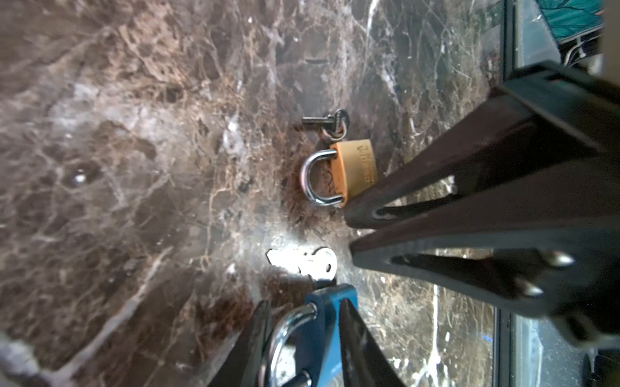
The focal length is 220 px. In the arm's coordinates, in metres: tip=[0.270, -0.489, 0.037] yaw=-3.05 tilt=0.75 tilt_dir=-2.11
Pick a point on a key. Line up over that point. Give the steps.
Key: at (317, 265)
Spot straight below the gripper: (301, 312)
Error right in the picture ≈ 0.019 m
Error up in the picture ≈ 0.013 m
Picture right, in the arm's axes = (cos(yaw), sin(yaw)) = (cos(-3.05), sin(-3.05)) = (-0.996, -0.091)
Picture up, in the arm's axes = (-sin(yaw), cos(yaw)) = (0.091, -0.996)
Move = error right × picture right + error up × picture up = 0.019 × (-0.996, -0.091) + 0.013 × (0.091, -0.996) = (-0.018, -0.015) m
Target = tip + move = (0.270, -0.489) + (-0.018, -0.015) = (0.252, -0.504) m
Length of the move = √((-0.018)² + (-0.015)²) = 0.023 m
Already lined up (within 0.02 m)? 0.023 ≥ 0.02, so no
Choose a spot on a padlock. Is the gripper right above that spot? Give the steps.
Padlock: at (354, 165)
Spot straight below the gripper: (301, 312)
Error right in the picture ≈ 0.038 m
Error up in the picture ≈ 0.065 m
Picture right, in the arm's axes = (cos(yaw), sin(yaw)) = (cos(-3.05), sin(-3.05)) = (-0.996, -0.091)
Picture up, in the arm's axes = (-sin(yaw), cos(yaw)) = (0.091, -0.996)
Move = error right × picture right + error up × picture up = 0.038 × (-0.996, -0.091) + 0.065 × (0.091, -0.996) = (-0.032, -0.068) m
Target = tip + move = (0.270, -0.489) + (-0.032, -0.068) = (0.238, -0.557) m
Length of the move = √((-0.032)² + (-0.068)²) = 0.075 m
Lined up (within 0.02 m)? 0.075 ≥ 0.02, so no
